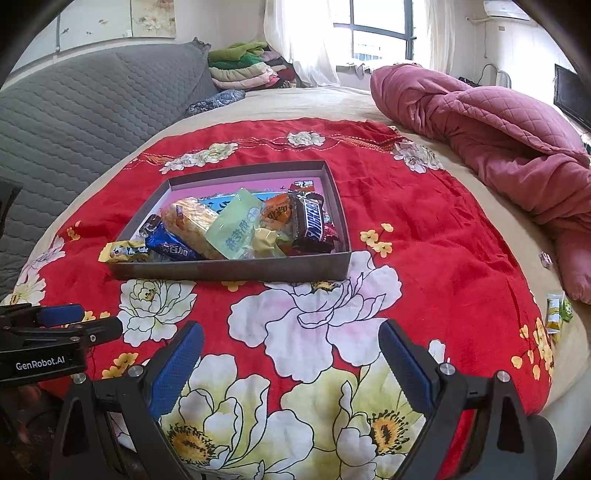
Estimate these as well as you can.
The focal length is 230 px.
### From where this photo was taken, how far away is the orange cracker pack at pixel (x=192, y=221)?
0.215m

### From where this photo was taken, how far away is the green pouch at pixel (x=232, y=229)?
0.223m

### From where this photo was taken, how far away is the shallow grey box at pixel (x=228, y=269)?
0.214m

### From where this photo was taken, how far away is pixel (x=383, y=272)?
0.213m

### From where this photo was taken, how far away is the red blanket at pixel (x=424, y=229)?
0.279m

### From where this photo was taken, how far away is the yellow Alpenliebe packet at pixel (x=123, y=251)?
0.216m

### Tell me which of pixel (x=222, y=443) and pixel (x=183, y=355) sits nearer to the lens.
pixel (x=183, y=355)

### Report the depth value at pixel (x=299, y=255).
0.213m

